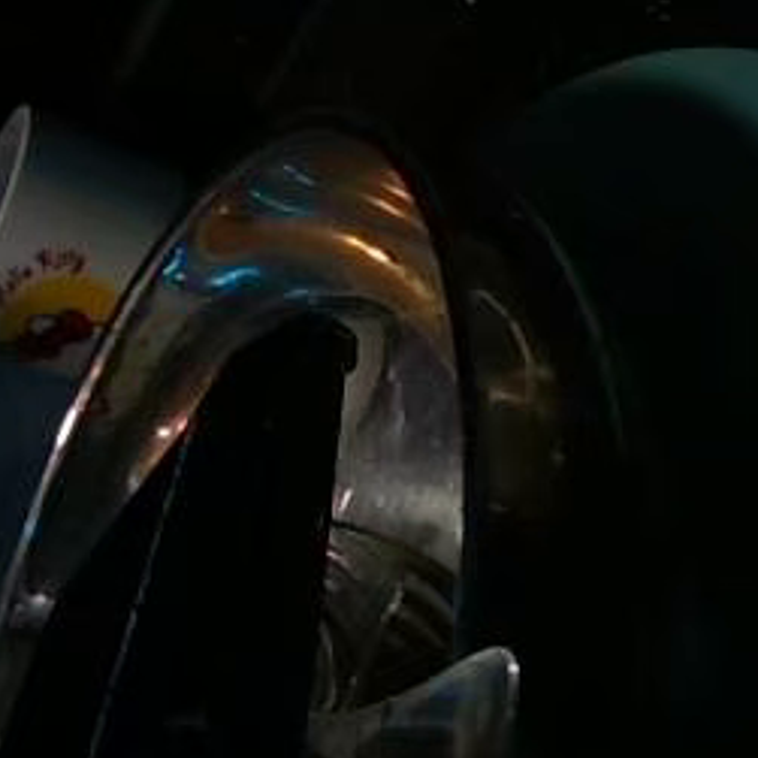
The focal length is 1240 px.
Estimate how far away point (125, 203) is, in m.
0.42
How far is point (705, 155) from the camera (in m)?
0.20
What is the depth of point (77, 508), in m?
0.24
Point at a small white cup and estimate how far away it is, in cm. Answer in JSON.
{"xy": [64, 215], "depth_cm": 41.1}
